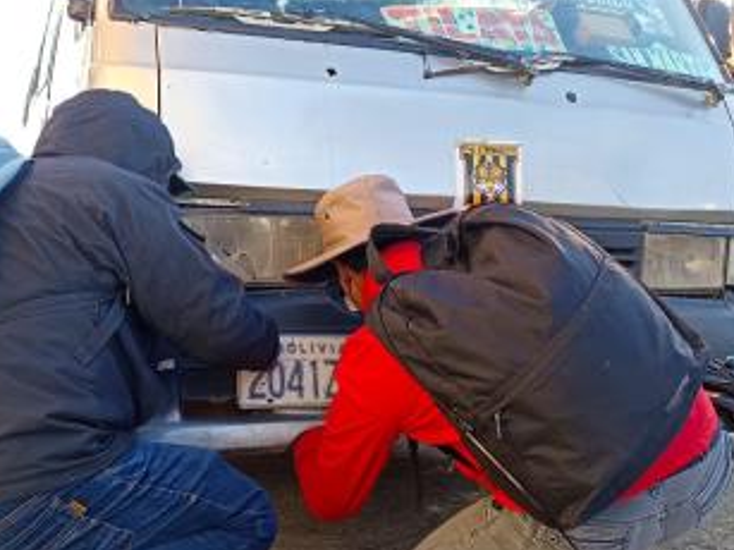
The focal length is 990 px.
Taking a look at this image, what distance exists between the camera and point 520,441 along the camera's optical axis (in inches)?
71.5

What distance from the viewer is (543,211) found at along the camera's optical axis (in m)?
2.93

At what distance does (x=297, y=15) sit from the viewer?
116 inches

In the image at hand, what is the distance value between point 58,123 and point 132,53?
0.56m

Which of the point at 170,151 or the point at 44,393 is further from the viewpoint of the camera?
the point at 170,151

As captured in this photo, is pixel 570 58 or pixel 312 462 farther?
pixel 570 58

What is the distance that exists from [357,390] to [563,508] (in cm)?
50

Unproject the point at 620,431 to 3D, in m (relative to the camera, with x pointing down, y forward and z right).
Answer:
(0.29, 1.80, 0.47)

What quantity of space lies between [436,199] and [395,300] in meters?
0.97

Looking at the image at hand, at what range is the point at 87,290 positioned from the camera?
1930 mm

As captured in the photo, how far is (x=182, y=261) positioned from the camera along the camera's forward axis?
200 cm

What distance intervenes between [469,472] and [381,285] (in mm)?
505

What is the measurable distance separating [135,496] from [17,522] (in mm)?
216

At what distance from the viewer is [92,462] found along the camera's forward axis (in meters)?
1.91

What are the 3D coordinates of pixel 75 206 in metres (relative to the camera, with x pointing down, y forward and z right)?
(-0.13, 1.92, -0.54)

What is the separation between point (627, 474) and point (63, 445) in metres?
1.04

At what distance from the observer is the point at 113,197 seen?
6.35 feet

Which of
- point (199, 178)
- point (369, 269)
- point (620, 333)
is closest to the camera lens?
point (620, 333)

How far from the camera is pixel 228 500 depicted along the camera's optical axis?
2.13 metres

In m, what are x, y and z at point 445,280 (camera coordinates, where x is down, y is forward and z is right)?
(0.01, 1.85, 0.15)

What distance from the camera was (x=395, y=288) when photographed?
1891mm

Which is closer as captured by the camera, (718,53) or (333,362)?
(333,362)

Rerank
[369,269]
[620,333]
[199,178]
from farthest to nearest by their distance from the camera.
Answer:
[199,178] > [369,269] > [620,333]
